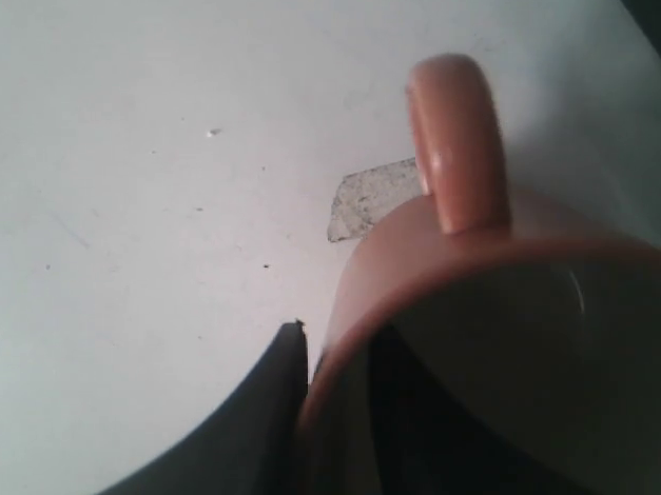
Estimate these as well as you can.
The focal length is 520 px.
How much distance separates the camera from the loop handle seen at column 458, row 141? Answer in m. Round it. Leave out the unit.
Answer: 0.08
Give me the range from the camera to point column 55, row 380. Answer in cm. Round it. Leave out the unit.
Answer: 19
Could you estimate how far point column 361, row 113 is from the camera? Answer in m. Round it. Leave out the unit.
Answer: 0.16
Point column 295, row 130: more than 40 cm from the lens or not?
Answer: No.
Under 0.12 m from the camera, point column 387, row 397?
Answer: Yes.
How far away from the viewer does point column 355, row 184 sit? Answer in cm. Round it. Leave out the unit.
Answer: 16
